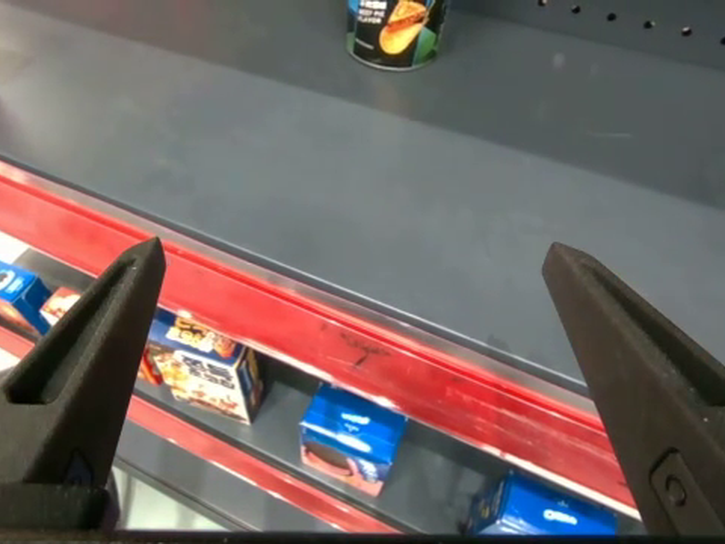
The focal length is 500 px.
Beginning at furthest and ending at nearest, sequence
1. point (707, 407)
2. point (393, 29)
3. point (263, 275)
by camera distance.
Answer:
point (393, 29) → point (263, 275) → point (707, 407)

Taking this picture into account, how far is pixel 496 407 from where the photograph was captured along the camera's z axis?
0.851 feet

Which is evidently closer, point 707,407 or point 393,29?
point 707,407

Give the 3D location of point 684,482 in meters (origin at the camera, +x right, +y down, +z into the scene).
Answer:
(0.051, 0.033, 0.081)

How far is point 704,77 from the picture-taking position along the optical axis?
0.40m

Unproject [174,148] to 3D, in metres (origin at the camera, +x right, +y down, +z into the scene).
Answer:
(-0.120, -0.079, 0.305)

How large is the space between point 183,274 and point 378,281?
4.50 inches

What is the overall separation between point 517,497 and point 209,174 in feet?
1.18

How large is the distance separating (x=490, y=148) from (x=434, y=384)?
161mm

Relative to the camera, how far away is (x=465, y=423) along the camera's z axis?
0.900ft

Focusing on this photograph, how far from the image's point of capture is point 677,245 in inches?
11.59

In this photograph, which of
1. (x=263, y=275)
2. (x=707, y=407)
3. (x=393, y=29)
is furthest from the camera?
(x=393, y=29)

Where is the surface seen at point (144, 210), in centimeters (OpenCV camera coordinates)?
(-12.5, -3.5, 27.4)

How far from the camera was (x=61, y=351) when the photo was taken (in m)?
0.08

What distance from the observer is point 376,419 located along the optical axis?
47.4 centimetres

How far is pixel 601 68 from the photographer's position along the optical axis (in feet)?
1.30

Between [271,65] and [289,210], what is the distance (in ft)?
0.49

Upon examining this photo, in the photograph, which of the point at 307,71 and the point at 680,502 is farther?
the point at 307,71

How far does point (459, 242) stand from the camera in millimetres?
280

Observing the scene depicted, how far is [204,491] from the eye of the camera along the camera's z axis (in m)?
0.88

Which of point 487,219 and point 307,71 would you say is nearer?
point 487,219

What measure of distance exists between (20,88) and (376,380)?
31.9 centimetres

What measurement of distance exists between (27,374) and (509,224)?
0.26 metres
